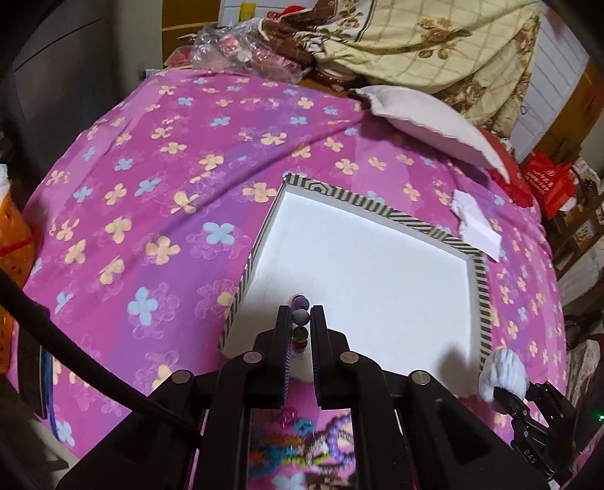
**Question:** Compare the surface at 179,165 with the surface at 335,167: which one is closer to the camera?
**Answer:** the surface at 179,165

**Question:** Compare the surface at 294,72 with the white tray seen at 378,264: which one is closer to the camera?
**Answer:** the white tray seen at 378,264

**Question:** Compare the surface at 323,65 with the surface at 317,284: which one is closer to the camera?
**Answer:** the surface at 317,284

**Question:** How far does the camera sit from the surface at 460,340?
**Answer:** about 10.2 inches

